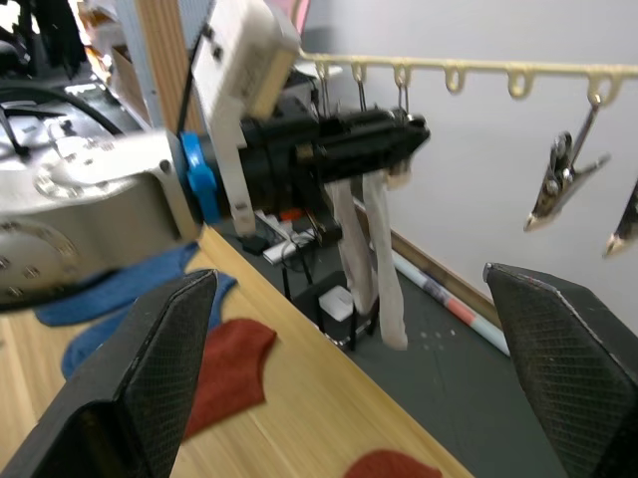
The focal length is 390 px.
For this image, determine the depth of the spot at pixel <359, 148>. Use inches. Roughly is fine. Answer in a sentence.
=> In this image, the depth of the spot at pixel <359, 148> is roughly 8 in.
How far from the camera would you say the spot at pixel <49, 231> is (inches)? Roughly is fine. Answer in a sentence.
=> Seen from the camera, the spot at pixel <49, 231> lies at a depth of 6 in.
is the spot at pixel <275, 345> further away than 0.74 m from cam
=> no
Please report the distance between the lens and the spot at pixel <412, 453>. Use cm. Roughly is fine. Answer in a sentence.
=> From where the picture was taken, the spot at pixel <412, 453> is about 30 cm away.
